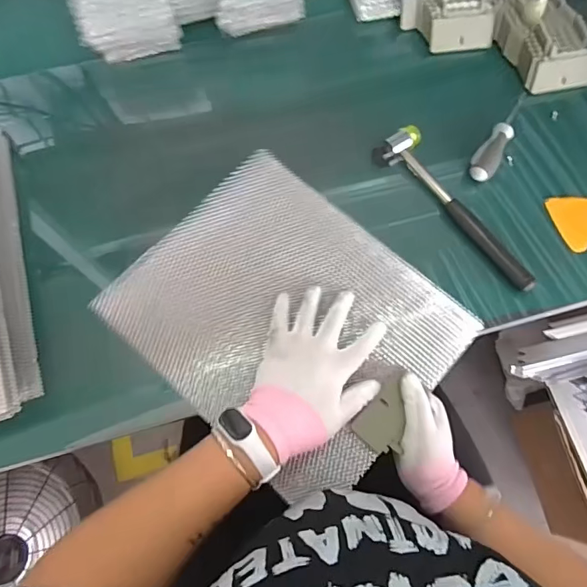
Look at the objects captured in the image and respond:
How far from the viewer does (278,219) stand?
1.733 ft

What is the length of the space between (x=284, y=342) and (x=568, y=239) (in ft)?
1.17

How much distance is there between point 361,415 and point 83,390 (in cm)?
83.4

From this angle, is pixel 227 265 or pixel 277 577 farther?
pixel 227 265

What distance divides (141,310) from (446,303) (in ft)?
1.11

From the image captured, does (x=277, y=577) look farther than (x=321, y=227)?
No

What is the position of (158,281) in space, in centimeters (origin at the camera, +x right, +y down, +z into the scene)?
(-15.2, -1.3, 49.8)

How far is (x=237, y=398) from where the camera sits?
46.6 cm

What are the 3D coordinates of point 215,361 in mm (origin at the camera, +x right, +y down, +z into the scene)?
(-84, 73, 478)

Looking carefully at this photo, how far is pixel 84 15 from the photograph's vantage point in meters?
0.53

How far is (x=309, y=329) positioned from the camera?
1.527 feet

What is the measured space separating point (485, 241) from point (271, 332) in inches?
10.49

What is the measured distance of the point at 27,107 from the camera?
2.972 feet

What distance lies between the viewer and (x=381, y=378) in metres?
0.47

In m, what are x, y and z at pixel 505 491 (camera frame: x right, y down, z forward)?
(0.557, 0.522, 1.172)

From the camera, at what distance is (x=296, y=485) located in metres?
0.44

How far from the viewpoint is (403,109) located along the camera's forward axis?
0.74 meters

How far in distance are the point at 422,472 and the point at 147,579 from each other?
0.26 meters

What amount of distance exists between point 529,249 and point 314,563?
0.81 m

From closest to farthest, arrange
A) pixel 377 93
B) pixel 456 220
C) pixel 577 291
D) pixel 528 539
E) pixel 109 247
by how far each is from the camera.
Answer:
pixel 528 539 < pixel 456 220 < pixel 377 93 < pixel 577 291 < pixel 109 247

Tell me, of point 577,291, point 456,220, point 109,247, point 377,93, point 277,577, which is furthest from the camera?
point 109,247

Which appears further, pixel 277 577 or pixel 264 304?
pixel 264 304

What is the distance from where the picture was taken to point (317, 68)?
2.454 feet
